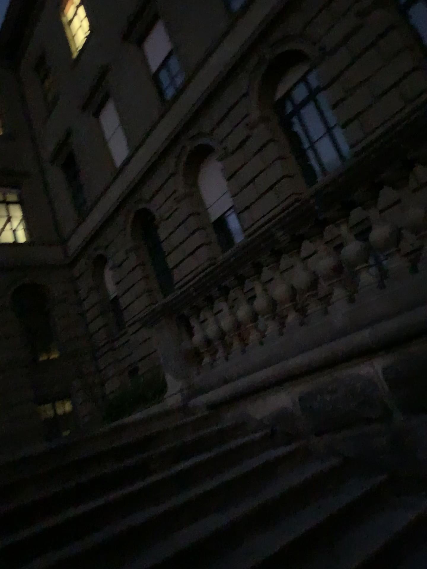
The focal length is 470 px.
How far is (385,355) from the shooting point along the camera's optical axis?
10.3ft

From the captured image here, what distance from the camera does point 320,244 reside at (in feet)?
12.2

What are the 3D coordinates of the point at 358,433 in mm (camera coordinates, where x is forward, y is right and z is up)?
(3307, 1021, -1086)

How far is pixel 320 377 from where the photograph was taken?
11.8 feet

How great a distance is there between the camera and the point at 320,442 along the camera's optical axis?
351 centimetres

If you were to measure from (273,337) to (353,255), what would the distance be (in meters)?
1.08

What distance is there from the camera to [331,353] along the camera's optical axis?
134 inches

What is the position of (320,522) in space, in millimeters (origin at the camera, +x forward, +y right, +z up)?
(2721, 622, -1406)

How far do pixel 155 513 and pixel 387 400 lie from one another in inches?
64.6

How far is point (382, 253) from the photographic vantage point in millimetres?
3314

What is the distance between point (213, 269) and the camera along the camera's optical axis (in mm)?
4609

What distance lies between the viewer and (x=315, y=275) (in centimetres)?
381

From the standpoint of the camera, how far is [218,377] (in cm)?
466

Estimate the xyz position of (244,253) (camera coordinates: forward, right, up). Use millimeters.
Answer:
(4250, 291, 226)
